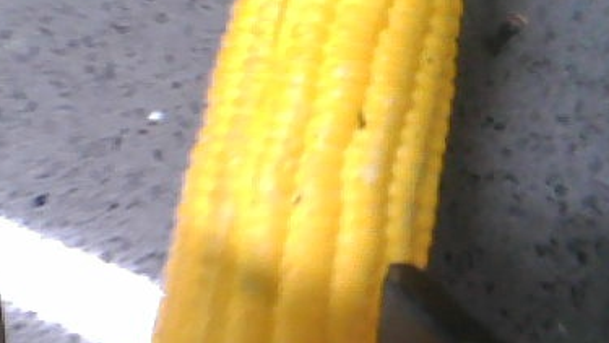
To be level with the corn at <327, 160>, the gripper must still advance 0.041 meters.
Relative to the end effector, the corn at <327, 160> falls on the right.
